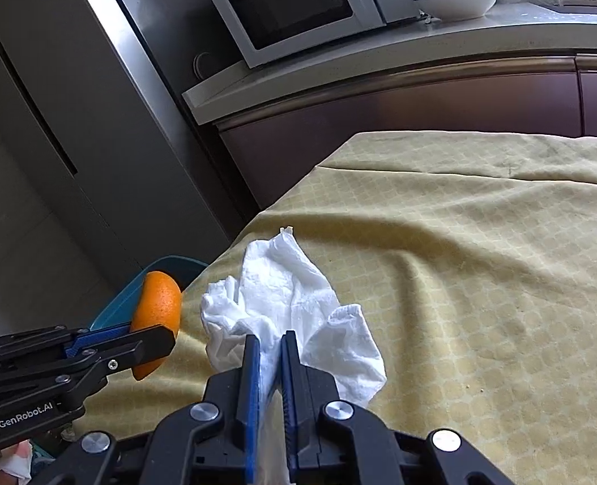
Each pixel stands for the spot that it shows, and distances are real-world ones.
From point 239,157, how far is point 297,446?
74.1 cm

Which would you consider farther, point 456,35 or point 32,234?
point 32,234

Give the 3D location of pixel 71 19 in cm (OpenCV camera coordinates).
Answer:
(-47.1, -49.6, 51.7)

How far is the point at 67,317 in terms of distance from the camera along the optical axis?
1263 millimetres

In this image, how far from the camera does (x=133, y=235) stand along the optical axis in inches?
40.10

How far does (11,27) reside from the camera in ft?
1.870

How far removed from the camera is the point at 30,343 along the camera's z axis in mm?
152

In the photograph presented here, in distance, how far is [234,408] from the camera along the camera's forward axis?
0.080 metres

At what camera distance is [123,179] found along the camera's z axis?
832mm

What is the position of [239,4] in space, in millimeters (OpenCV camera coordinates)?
(-125, -573, 686)

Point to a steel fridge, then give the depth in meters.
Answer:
[48, 66], 0.638 meters

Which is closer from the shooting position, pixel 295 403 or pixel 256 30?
pixel 295 403

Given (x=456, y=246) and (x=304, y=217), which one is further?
(x=304, y=217)

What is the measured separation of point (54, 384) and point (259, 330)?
9.0 cm

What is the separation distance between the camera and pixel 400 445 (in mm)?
72

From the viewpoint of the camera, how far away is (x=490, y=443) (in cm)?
11.7

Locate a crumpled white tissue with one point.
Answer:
(293, 293)

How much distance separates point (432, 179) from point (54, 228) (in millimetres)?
1493

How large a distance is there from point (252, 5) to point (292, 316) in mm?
806
